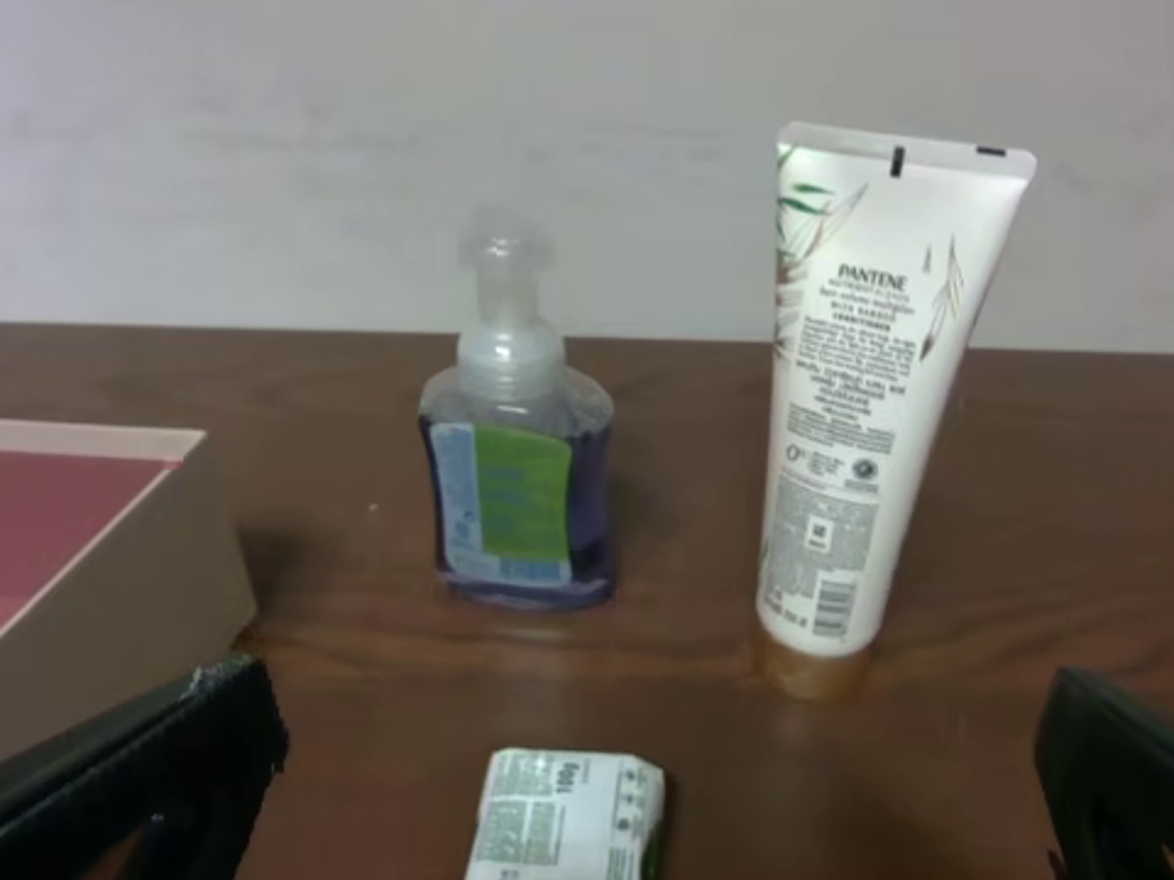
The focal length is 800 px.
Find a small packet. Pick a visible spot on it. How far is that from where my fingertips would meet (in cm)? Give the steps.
Where the fingertips would meet: pixel (644, 728), depth ≈ 9.5 cm
Small packet: pixel (573, 815), depth ≈ 23.9 cm
Forward = object depth − fingertip depth = 23.9 − 9.5 = 14.4 cm
Right of the fingertips ≈ -2.2 cm
Down from the fingertips ≈ 8.0 cm
Distance = √(forward² + right² + down²) = √(14.4² + (-2.2)² + 8.0²) = 16.6 cm
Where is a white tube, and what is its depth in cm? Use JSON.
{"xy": [879, 394], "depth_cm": 25.2}
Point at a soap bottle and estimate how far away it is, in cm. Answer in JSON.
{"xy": [519, 465], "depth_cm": 31.2}
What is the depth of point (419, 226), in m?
0.573
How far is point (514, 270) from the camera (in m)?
0.303
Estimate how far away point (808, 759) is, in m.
0.292
